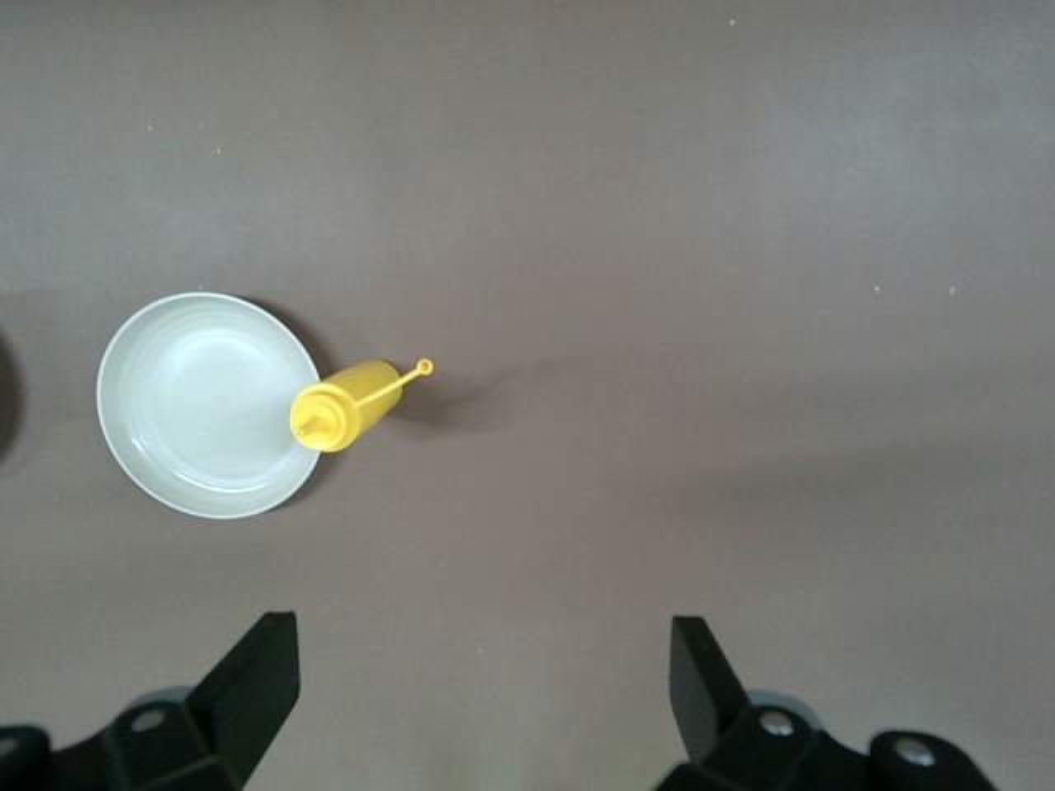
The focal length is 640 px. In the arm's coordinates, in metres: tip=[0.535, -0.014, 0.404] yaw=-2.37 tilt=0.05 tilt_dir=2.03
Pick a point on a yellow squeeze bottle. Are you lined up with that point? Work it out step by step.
Yellow squeeze bottle: pixel (338, 407)
Going straight down, the gripper lands at: (521, 391)
Offset right in the picture ≈ -0.115 m
Offset up in the picture ≈ 0.013 m, ignoring height (the point only appears below the landing spot because of the viewpoint)
Picture right, in the arm's axes = (cos(yaw), sin(yaw)) = (cos(-2.37), sin(-2.37)) = (-0.717, -0.697)
Picture up, in the arm's axes = (-sin(yaw), cos(yaw)) = (0.697, -0.717)
Move = offset right * picture right + offset up * picture up = -0.115 * (-0.717, -0.697) + 0.013 * (0.697, -0.717) = (0.092, 0.071) m
New position = tip + move = (0.535, -0.014) + (0.092, 0.071) = (0.627, 0.057) m
Length of the move = sqrt(0.092^2 + 0.071^2) = 0.116 m
Lined up (within 0.02 m)? 0.116 >= 0.02, so no
